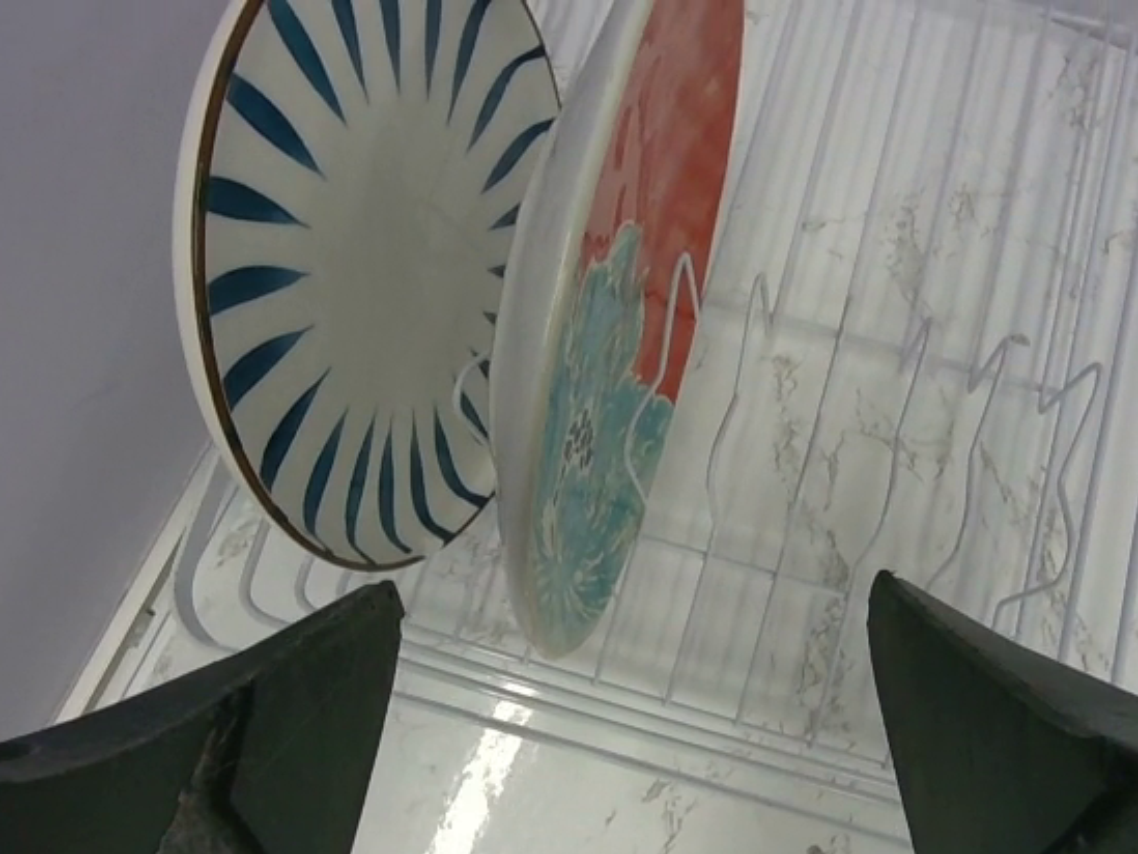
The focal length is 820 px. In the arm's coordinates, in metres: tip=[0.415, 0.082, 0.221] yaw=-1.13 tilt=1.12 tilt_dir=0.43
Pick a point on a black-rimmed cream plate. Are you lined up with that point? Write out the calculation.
Black-rimmed cream plate: pixel (359, 146)
Spot straight below the gripper: (626, 656)
Offset right in the picture ≈ -0.074 m
Offset up in the picture ≈ 0.133 m
Picture right, in the arm's axes = (cos(yaw), sin(yaw)) = (cos(-1.13), sin(-1.13)) = (0.427, -0.904)
Picture up, in the arm's axes = (-sin(yaw), cos(yaw)) = (0.904, 0.427)
Move = offset right * picture right + offset up * picture up = -0.074 * (0.427, -0.904) + 0.133 * (0.904, 0.427) = (0.089, 0.124) m
Goal = tip + move = (0.415, 0.082) + (0.089, 0.124) = (0.504, 0.206) m
Distance to move = sqrt(0.089^2 + 0.124^2) = 0.153 m
Lined up (within 0.02 m)? 0.153 >= 0.02, so no
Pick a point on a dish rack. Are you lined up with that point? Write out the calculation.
Dish rack: pixel (956, 382)
Spot straight below the gripper: (626, 656)
Offset right in the picture ≈ 0.153 m
Offset up in the picture ≈ 0.123 m
Picture right, in the arm's axes = (cos(yaw), sin(yaw)) = (cos(-1.13), sin(-1.13)) = (0.427, -0.904)
Picture up, in the arm's axes = (-sin(yaw), cos(yaw)) = (0.904, 0.427)
Move = offset right * picture right + offset up * picture up = 0.153 * (0.427, -0.904) + 0.123 * (0.904, 0.427) = (0.177, -0.086) m
Goal = tip + move = (0.415, 0.082) + (0.177, -0.086) = (0.592, -0.004) m
Distance to move = sqrt(0.177^2 + (-0.086)^2) = 0.197 m
Lined up (within 0.02 m)? 0.197 >= 0.02, so no
